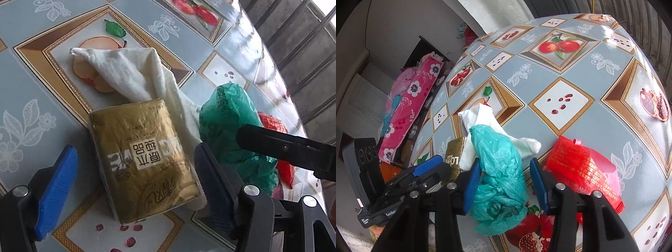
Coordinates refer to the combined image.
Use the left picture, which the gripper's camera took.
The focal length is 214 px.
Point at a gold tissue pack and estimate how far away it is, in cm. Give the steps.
Location: (145, 163)
Opposite edges: (100, 171), (181, 144)
Apparent span = √((181 − 100)² + (171 − 144)²) = 85 px
Actual span ≈ 5.3 cm
Depth = focal length × actual span / apparent span = 214 × 5.3 / 85 = 13.3 cm
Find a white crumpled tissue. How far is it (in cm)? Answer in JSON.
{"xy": [132, 72], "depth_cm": 17.6}
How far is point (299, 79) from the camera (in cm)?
86.8
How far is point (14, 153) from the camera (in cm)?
12.5
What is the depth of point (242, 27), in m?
0.372
